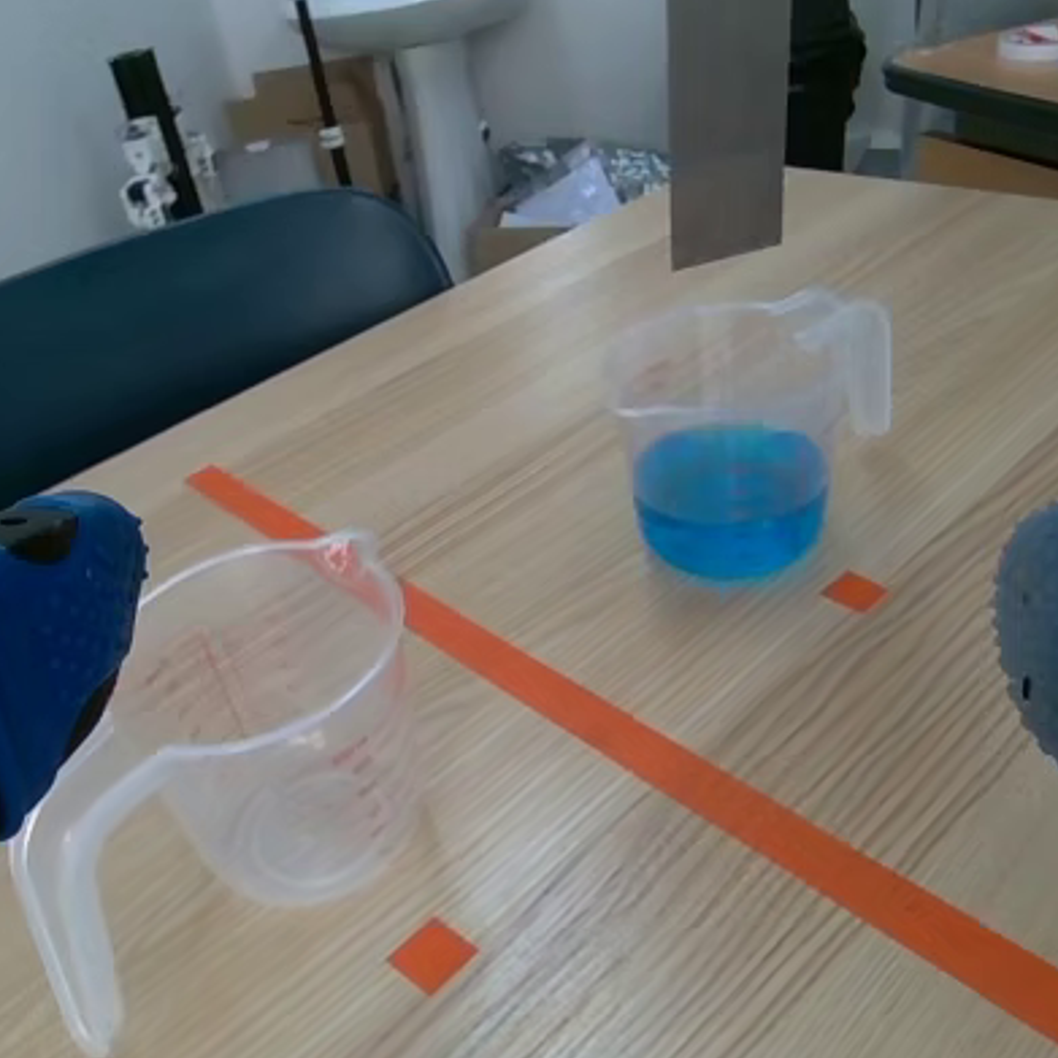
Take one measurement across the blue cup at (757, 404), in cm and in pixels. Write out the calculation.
Real size ≈ 11.2 cm
Opposite edges: (741, 303), (784, 570)
Apparent size = √((784 - 741)² + (570 - 303)²) = 270 px
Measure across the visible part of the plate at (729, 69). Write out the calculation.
Real size ≈ 3.5 cm
Opposite edges: (669, 79), (786, 79)
Apparent size = 786 - 669 = 117 px
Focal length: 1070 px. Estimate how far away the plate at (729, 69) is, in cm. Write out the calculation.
Depth = focal length × real size / apparent size = 1070 × 3.5 / 117 = 32.0 cm
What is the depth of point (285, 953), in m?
0.32
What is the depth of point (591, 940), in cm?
30.9
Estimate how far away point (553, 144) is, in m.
2.57
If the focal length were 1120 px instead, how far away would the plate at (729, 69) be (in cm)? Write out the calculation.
Depth = focal length × real size / apparent size = 1120 × 3.5 / 117 = 33.5 cm
